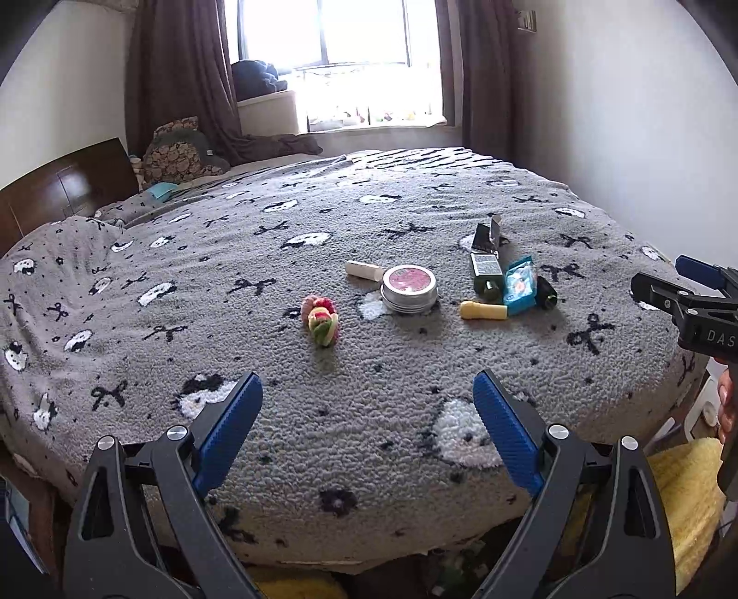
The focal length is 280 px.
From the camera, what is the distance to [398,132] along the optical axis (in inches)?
61.58

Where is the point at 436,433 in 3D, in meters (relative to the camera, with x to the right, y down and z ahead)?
(0.053, 0.111, 0.206)

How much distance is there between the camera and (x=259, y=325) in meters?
0.330

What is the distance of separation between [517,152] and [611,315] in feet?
5.822

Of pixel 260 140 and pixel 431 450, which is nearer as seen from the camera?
pixel 431 450

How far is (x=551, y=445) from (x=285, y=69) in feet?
8.683

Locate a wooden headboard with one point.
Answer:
[60, 189]

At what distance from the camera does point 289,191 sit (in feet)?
2.596

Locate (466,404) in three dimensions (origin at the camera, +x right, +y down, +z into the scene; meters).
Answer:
(0.082, 0.092, 0.221)

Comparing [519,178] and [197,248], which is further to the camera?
[519,178]

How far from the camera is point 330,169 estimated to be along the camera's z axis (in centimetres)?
95.8

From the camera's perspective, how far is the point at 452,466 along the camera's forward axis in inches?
7.32

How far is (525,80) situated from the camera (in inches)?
51.03

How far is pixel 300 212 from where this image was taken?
635 mm

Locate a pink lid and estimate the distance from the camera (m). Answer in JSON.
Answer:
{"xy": [409, 287], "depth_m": 0.326}

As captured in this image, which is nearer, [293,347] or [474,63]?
[293,347]

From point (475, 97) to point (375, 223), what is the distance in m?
1.510

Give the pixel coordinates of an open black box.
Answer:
(488, 236)

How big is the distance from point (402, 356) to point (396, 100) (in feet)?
8.134

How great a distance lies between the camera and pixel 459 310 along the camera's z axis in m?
0.327

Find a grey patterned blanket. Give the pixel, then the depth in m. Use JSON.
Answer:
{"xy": [415, 415], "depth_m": 0.221}

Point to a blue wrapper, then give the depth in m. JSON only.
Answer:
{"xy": [520, 284], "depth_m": 0.315}

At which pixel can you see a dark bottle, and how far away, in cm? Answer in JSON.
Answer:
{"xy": [546, 291], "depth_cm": 29.9}
